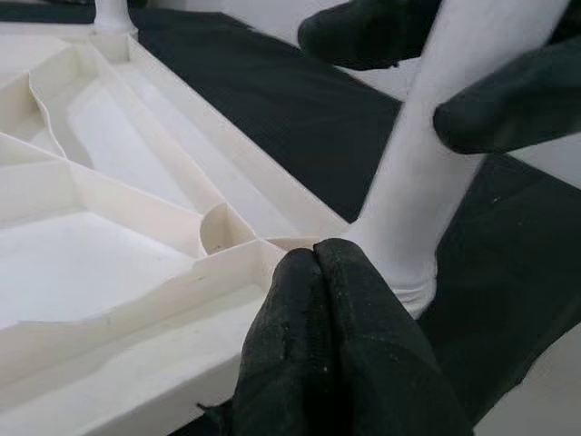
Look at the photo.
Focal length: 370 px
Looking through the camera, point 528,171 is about 17.3 in away.
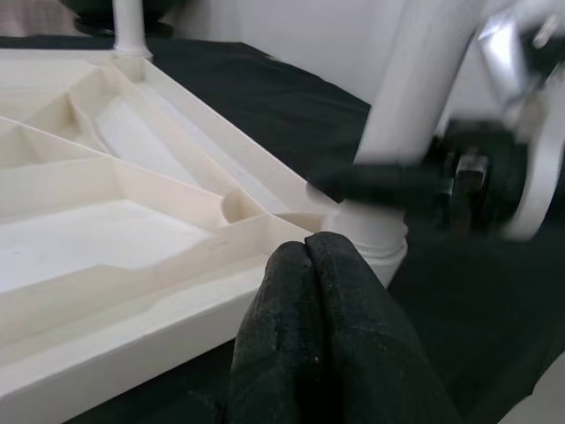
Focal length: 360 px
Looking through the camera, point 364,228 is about 8.0 in away.
